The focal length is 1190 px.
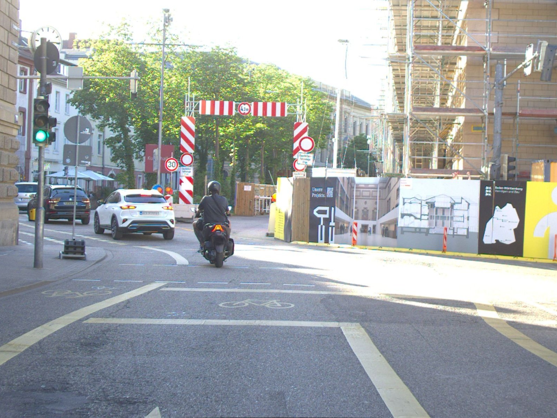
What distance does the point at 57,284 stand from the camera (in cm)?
1905

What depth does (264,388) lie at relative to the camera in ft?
31.2

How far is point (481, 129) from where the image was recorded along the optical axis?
4062cm

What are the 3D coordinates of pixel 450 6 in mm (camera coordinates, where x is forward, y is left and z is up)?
(42189, -6079, 7098)

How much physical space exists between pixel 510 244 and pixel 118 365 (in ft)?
72.3

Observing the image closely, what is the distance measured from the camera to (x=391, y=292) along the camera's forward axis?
19.7m

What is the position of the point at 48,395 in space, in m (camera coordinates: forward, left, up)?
(8.98, 1.73, -1.39)

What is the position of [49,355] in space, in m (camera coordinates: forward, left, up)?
(11.08, 2.12, -1.35)

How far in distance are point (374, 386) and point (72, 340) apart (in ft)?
12.4

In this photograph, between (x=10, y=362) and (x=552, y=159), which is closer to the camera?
(x=10, y=362)

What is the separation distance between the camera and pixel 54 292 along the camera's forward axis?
58.3ft

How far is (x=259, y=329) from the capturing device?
1348 cm

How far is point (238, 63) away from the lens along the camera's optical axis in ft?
233

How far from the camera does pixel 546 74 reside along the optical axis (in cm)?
4052

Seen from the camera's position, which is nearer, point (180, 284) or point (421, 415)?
point (421, 415)

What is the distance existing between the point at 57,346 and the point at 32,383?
2.27 metres

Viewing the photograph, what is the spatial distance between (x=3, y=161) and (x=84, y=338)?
16162 millimetres

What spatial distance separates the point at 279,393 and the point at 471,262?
21.2 m

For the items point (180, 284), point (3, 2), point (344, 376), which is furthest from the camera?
point (3, 2)

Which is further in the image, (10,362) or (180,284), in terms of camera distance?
(180,284)

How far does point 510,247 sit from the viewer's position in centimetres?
3123

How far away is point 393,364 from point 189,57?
64.1 metres

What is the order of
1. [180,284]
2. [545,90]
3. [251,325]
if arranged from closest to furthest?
[251,325] < [180,284] < [545,90]
